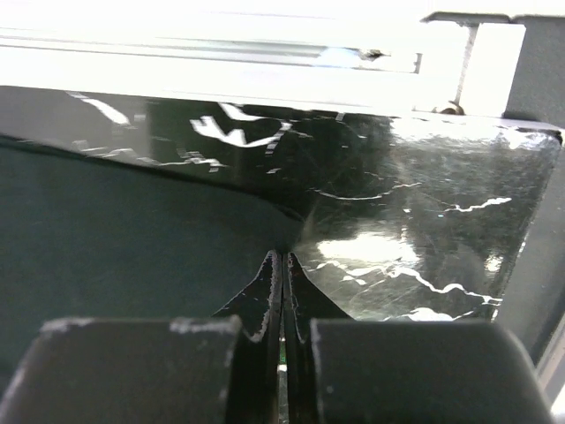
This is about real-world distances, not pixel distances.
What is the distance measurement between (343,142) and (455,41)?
0.188ft

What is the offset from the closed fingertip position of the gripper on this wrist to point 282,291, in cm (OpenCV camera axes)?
(0.1, 0.5, -3.8)

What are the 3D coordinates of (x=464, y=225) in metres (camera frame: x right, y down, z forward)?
(0.074, 0.004, 0.143)

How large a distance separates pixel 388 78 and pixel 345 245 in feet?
0.237

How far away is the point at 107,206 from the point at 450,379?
17.0 centimetres

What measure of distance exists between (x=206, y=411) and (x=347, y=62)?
13.8cm

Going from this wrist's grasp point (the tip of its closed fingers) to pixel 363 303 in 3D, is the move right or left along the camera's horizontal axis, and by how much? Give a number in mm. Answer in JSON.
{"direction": "right", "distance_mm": 39}

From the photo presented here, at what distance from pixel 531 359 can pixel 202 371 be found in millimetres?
219

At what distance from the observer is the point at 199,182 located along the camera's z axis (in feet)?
0.504

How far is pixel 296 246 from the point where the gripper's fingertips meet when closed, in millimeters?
13

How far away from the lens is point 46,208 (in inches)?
6.80

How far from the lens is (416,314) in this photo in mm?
165

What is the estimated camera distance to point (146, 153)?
0.500ft

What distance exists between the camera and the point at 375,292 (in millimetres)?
163

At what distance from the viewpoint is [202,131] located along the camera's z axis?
144 millimetres

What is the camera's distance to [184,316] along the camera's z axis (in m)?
0.189

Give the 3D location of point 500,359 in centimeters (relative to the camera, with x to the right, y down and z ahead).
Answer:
(2.0, 1.3, 3.2)

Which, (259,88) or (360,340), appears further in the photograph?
(259,88)

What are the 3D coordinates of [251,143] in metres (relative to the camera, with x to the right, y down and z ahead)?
(-0.014, -0.030, 0.143)

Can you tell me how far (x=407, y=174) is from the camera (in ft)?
0.451

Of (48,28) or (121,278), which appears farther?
(121,278)

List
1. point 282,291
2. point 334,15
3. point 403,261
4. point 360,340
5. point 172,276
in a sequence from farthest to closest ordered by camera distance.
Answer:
1. point 172,276
2. point 403,261
3. point 334,15
4. point 282,291
5. point 360,340

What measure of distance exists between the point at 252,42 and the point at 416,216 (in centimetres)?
9.7

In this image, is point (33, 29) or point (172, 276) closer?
point (33, 29)

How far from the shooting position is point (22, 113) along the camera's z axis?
15.4 centimetres

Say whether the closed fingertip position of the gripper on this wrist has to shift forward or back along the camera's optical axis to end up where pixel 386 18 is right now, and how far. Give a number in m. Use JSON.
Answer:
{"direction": "back", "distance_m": 0.018}

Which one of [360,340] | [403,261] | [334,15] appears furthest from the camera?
[403,261]
